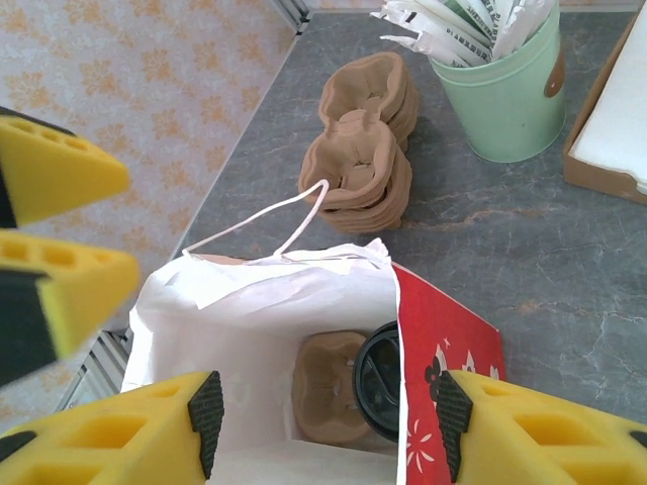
Checking the lid at pixel (379, 382) against the point at (539, 112), the one with less depth is the lid at pixel (379, 382).
Relative to the brown carrier at pixel (329, 389), the point at (121, 137) is further back by 227 mm.
Of the two, the point at (490, 441) and the bag at pixel (253, 323), the one nearest the camera is the point at (490, 441).
The distance from the camera to the point at (595, 266) is 362 mm.
The bag at pixel (253, 323) lies at a distance from the brown carrier at pixel (329, 389) of about 128 mm.
The point at (215, 178) lies at roughly 738 mm from the camera.
Along the camera's viewing axis, the point at (260, 220) is 618 mm out.
The depth of the point at (113, 18) is 584 mm.
